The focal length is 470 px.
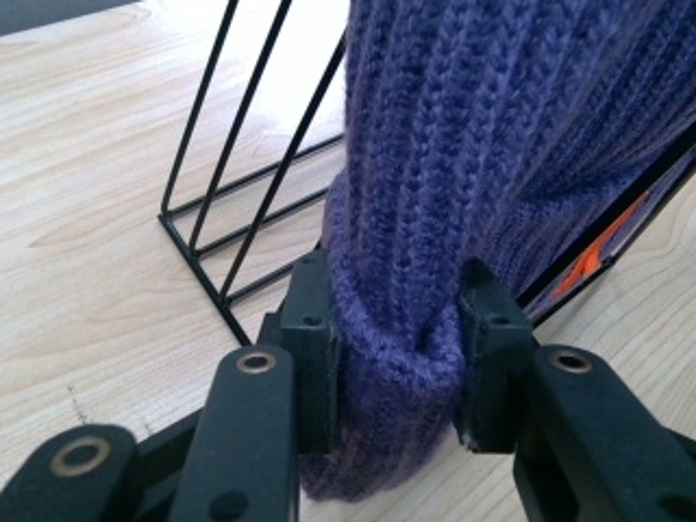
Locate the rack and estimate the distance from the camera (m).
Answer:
[235, 205], 0.258 m

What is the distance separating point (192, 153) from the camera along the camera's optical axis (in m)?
0.276

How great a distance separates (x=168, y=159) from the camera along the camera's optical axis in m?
0.271

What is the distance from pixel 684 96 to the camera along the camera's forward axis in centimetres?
8.4

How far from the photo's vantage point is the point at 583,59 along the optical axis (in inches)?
2.58

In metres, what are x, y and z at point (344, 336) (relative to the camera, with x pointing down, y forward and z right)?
(0.013, 0.083, -0.001)

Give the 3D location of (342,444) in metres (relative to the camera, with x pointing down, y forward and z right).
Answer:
(0.036, 0.092, -0.001)

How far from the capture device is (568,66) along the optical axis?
66mm

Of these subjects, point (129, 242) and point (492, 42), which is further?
point (129, 242)

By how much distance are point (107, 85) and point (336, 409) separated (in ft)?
0.984

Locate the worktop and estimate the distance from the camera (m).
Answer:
[18,218], 0.238 m

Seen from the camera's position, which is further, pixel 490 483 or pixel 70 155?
pixel 70 155

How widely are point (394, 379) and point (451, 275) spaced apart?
0.020 metres

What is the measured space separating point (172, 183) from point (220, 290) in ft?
0.211

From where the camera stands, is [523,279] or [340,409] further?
[523,279]

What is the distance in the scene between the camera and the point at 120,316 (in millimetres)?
216

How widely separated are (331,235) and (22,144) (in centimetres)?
25.8

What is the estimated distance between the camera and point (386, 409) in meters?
0.083

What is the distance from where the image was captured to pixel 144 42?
329 mm

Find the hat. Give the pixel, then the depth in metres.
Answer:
(486, 164), 0.072 metres
